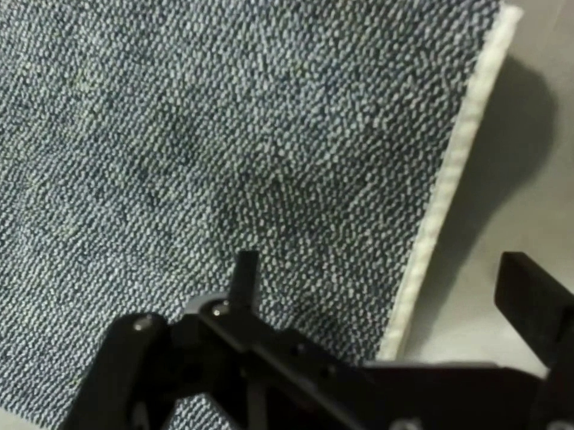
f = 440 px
Query: Estimate the true distance between pixel [101, 18] and the towel seen at [215, 150].
Options: 13.1 cm | 7.5 cm | 23.0 cm
Result: 7.5 cm
Query: Along the viewing direction, how far away is the towel seen at [215, 150]?
Options: 18.4 cm | 11.7 cm
Result: 18.4 cm
Query: Please report how much more distance separates the camera from pixel [181, 240] than from pixel [133, 380].
Options: 20.0 cm | 38.5 cm | 10.4 cm | 5.4 cm
Result: 10.4 cm
